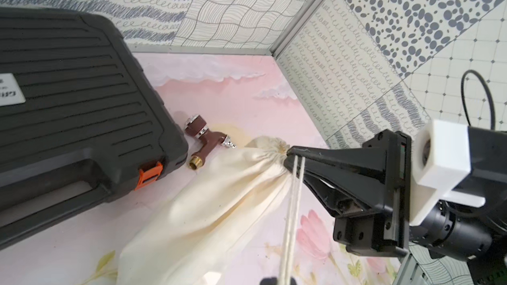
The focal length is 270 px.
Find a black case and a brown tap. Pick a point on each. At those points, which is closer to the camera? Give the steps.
Black case: pixel (91, 130), depth ≈ 34.9 cm
Brown tap: pixel (211, 138), depth ≈ 53.7 cm
Depths: 34.9 < 53.7
Answer: black case
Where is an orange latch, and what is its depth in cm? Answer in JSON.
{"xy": [147, 177], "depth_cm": 39.1}
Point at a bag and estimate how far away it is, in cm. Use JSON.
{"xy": [249, 171], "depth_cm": 23.3}
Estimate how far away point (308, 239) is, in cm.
59.6
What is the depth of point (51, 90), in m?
0.343
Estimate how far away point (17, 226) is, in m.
0.284
